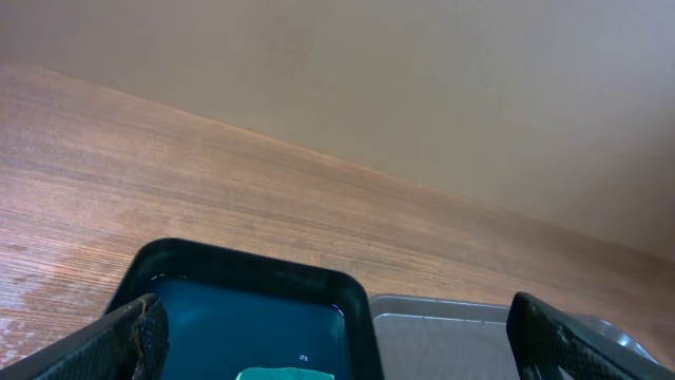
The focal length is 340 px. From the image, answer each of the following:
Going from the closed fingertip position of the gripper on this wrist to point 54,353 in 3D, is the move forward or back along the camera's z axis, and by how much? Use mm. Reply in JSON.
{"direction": "back", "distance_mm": 32}

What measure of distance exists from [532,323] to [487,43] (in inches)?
22.35

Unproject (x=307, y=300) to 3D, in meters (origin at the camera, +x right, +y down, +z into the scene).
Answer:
(-0.028, 0.100, 0.313)

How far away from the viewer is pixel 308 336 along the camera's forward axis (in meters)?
0.287

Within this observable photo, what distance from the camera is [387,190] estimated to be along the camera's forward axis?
59.8 centimetres

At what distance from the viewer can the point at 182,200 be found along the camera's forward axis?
0.382 metres

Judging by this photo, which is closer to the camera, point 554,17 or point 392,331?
point 392,331

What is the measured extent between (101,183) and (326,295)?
263 millimetres

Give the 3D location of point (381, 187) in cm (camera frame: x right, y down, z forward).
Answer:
(7.5, -0.6, 59.7)

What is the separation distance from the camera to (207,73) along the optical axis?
1.782ft

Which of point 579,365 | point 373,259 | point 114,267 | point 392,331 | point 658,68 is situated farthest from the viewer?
point 658,68

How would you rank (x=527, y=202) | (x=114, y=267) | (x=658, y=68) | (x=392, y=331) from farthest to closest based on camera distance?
(x=527, y=202), (x=658, y=68), (x=392, y=331), (x=114, y=267)

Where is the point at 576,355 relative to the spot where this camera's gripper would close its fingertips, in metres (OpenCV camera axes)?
(0.049, -0.001, -0.027)

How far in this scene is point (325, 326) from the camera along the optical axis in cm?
30.1

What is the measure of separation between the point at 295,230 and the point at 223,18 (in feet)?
1.104

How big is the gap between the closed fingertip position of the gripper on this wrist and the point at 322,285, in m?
0.222

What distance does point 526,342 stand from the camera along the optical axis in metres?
0.086

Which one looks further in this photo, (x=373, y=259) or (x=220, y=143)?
(x=220, y=143)

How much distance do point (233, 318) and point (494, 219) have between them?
0.549 meters

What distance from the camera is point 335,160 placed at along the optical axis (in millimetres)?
624

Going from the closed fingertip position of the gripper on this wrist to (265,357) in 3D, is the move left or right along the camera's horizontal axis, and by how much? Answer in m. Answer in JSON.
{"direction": "left", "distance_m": 0.054}

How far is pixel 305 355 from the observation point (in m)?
0.273

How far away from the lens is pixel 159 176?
40.1 centimetres

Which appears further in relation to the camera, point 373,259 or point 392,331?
point 373,259

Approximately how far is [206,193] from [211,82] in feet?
0.772

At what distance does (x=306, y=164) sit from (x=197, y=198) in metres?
0.213

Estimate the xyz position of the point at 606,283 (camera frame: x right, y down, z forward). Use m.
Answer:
(0.479, 0.165, 0.603)
